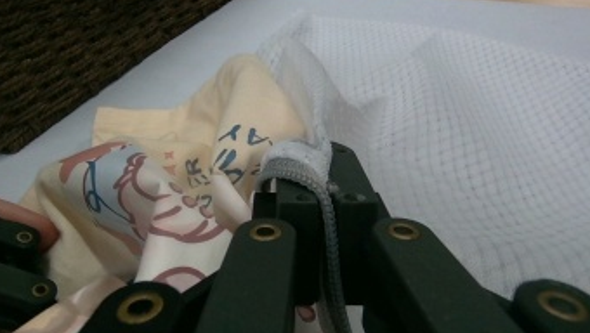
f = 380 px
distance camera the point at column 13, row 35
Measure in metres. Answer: Somewhere near 0.254 m.
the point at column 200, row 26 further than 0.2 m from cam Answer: yes
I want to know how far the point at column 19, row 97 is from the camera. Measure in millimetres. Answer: Depth: 269 mm.
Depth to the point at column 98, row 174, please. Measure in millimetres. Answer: 153 mm or so.
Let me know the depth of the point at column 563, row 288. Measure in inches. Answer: The depth is 2.3 in.
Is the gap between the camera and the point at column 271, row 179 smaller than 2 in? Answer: no
